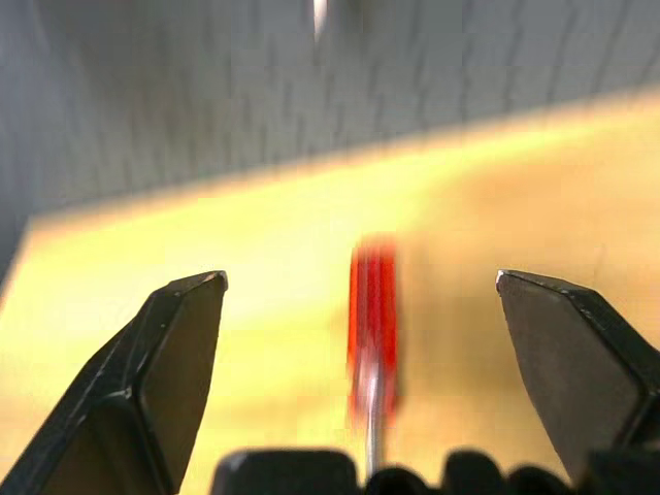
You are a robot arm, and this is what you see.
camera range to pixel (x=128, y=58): 0.216 meters
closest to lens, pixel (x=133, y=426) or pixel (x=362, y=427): pixel (x=133, y=426)
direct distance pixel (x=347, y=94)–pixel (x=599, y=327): 0.201 meters
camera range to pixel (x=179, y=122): 0.256 meters
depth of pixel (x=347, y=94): 0.237 meters
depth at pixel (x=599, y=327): 0.069 meters
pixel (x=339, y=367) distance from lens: 0.206 meters
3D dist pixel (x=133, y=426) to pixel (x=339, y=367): 0.152 meters
